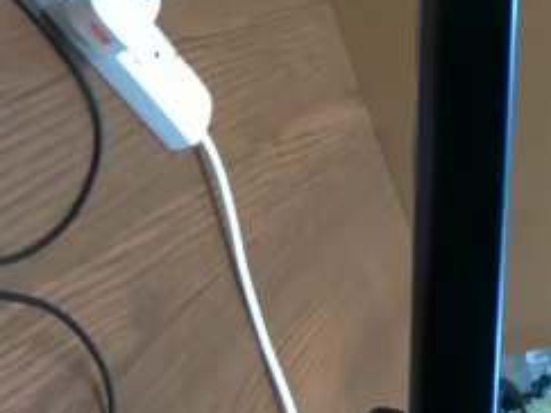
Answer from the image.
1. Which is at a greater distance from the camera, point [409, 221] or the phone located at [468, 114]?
point [409, 221]
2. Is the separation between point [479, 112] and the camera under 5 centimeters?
no
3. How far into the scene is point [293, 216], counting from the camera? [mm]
roughly 770 millimeters
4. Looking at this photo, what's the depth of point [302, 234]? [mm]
roughly 775 millimeters
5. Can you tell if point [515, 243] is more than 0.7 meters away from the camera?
yes
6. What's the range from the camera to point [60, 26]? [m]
roughly 0.544 meters
